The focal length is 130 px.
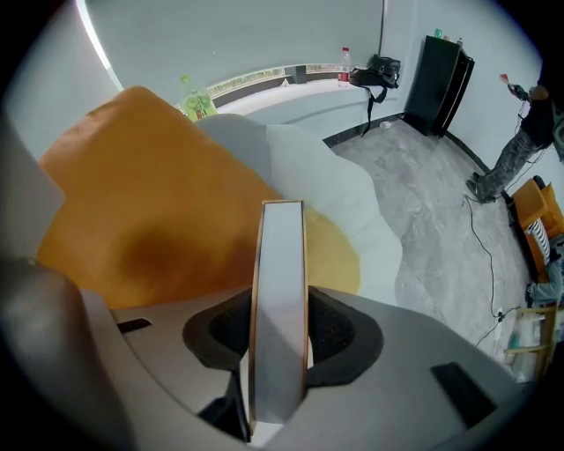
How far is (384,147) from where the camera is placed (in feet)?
2.503

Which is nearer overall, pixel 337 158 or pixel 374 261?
pixel 374 261

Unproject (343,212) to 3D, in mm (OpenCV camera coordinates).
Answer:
(167, -27, 357)

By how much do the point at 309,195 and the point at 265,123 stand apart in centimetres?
35.1

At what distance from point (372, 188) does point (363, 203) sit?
6.8cm

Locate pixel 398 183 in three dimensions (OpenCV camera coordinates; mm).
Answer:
(667, -225, 619)

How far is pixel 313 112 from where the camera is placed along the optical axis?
0.520 meters

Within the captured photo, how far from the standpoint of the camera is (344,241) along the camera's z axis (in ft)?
1.095

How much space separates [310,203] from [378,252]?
23.8 cm

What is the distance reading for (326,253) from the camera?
315 millimetres

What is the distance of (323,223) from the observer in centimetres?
35.4

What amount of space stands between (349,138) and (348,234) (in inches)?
33.83

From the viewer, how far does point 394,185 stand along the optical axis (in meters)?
0.616

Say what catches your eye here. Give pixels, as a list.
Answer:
- book (281, 263)

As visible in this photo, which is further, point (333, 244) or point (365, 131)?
point (365, 131)

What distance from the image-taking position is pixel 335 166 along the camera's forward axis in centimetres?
38.0

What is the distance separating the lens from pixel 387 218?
54.3 cm

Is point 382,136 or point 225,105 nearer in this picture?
point 225,105
